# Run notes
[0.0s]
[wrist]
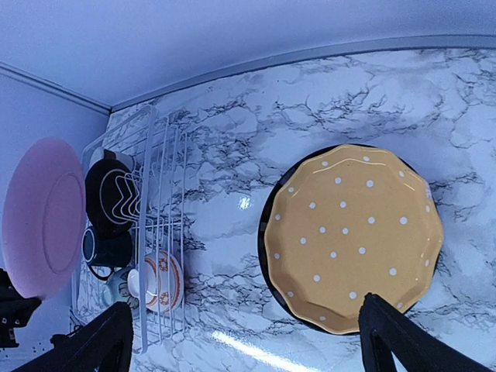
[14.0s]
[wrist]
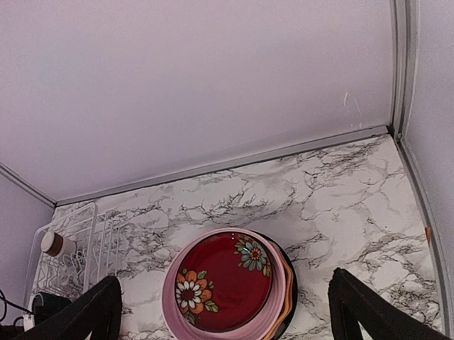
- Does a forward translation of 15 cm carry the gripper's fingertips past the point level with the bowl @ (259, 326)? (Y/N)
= Y
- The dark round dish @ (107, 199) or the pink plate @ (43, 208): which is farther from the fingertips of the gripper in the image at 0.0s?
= dark round dish
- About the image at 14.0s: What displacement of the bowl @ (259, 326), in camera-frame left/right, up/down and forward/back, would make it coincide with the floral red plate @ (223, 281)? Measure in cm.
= 4.5 left, then 2.8 up, then 7.9 forward
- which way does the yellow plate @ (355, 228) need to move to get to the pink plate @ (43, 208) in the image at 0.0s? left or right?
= left
